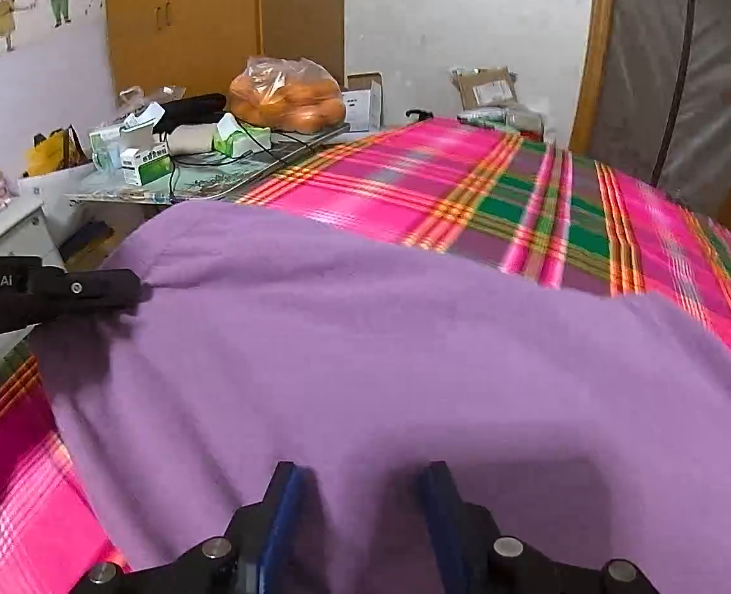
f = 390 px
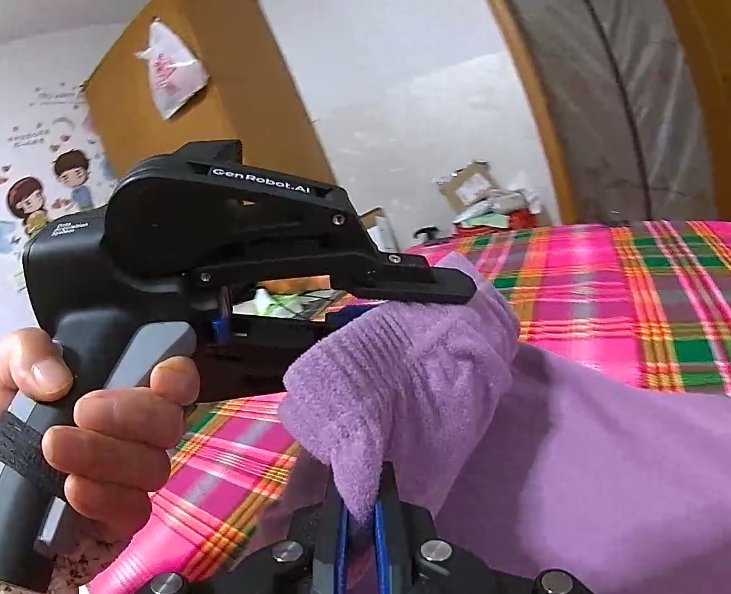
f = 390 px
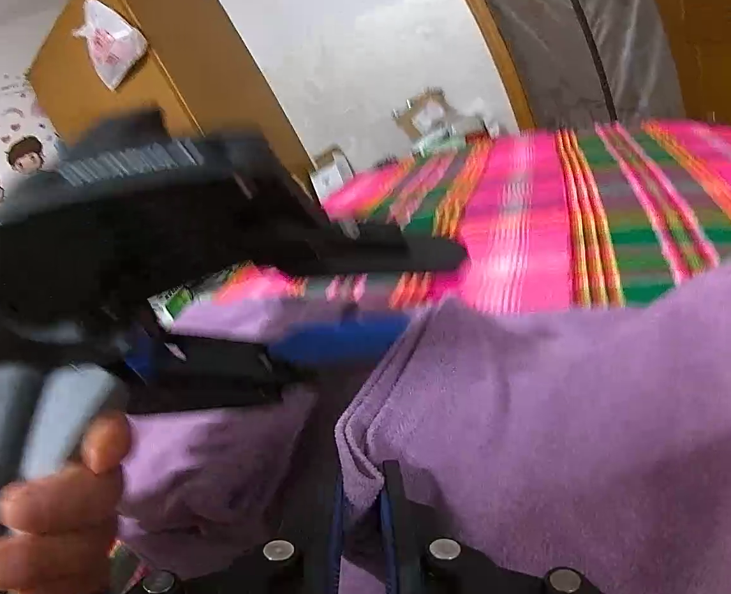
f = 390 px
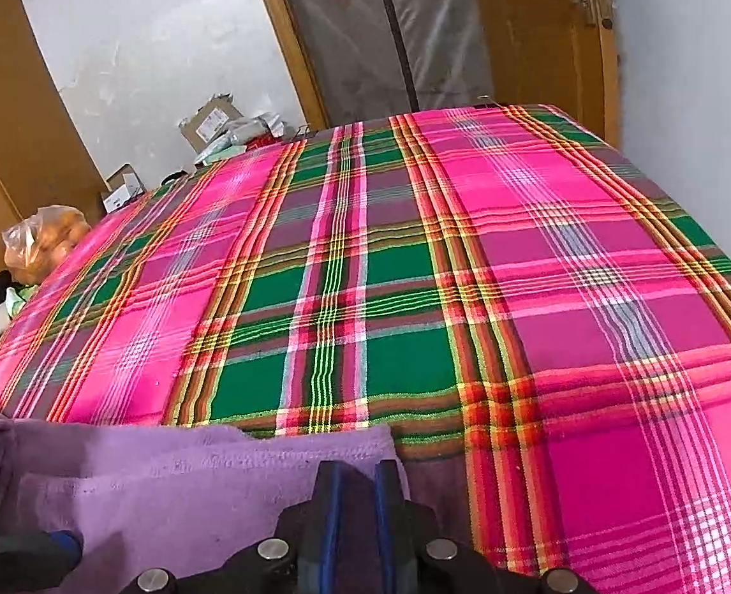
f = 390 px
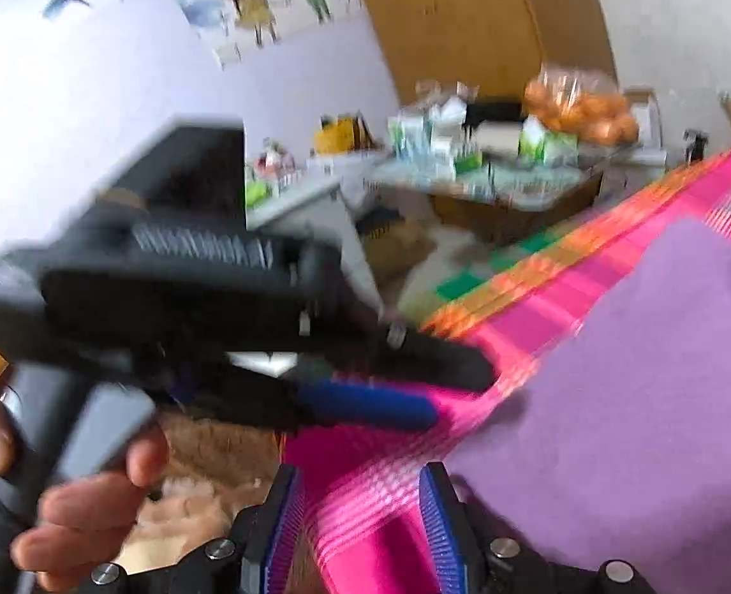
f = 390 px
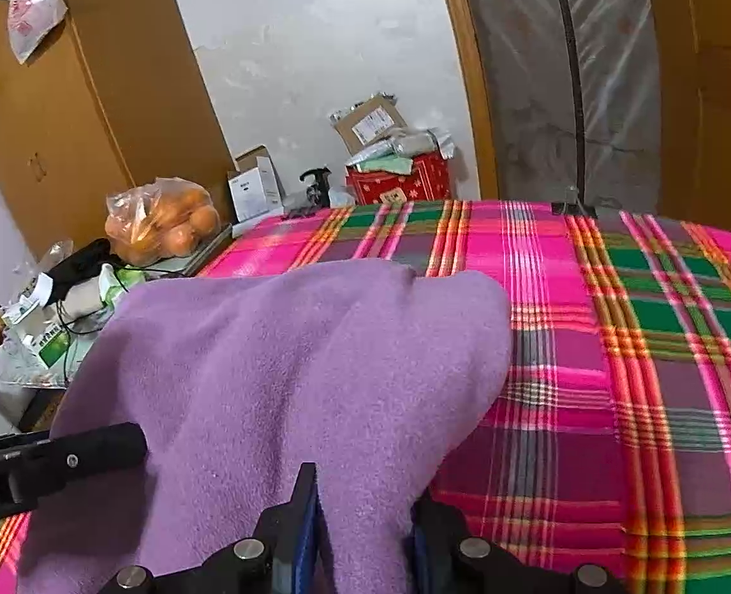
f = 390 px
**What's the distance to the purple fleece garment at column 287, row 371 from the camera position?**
roughly 139mm

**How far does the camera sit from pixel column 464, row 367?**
roughly 116mm

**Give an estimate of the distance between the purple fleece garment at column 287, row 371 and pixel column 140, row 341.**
roughly 85mm

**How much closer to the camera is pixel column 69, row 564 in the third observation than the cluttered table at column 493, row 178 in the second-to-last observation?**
714mm

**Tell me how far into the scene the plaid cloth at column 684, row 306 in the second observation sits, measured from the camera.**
roughly 279mm

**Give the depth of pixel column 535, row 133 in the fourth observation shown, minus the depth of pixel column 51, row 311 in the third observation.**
284mm

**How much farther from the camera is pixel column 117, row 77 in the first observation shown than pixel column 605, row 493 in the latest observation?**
1083mm

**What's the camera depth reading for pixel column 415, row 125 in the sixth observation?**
roughly 1282mm

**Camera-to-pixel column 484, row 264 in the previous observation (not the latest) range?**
roughly 285mm

